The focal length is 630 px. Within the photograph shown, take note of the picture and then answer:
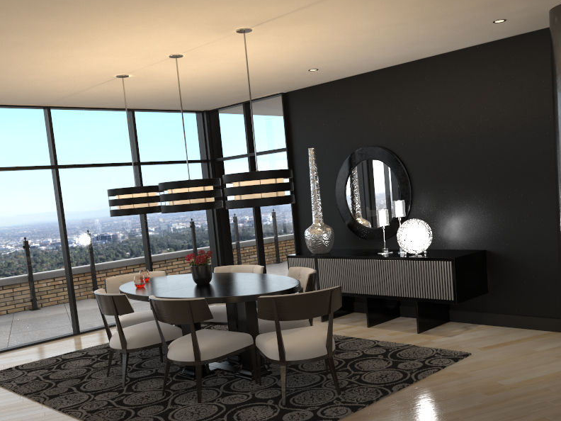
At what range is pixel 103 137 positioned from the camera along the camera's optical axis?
8016mm

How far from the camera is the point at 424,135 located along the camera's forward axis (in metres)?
6.56

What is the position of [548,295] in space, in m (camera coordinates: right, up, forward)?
(2.50, -0.79, 5.71)

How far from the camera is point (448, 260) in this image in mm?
5772

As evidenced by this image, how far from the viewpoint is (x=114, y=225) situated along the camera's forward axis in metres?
8.05

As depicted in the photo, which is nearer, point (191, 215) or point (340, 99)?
point (340, 99)

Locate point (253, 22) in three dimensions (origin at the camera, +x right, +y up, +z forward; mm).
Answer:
(-188, 1346, 4645)

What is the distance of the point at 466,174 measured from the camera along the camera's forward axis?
624cm

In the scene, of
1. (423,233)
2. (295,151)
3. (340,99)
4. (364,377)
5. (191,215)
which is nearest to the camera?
(364,377)

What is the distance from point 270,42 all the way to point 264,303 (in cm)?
225

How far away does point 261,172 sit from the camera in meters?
4.61

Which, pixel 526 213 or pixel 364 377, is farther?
pixel 526 213

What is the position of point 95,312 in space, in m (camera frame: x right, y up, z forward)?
(-2.31, -1.28, 7.82)

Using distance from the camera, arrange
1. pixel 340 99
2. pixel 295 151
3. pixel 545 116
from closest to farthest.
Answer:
pixel 545 116
pixel 340 99
pixel 295 151

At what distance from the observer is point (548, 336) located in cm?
554

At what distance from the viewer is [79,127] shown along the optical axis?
308 inches

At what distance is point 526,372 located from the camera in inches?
180

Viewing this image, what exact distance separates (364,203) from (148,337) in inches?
121

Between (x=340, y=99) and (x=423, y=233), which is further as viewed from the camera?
(x=340, y=99)

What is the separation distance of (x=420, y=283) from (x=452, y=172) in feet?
3.95

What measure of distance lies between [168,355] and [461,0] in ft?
11.1

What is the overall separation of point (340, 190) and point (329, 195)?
0.68ft

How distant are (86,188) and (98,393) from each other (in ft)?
11.2
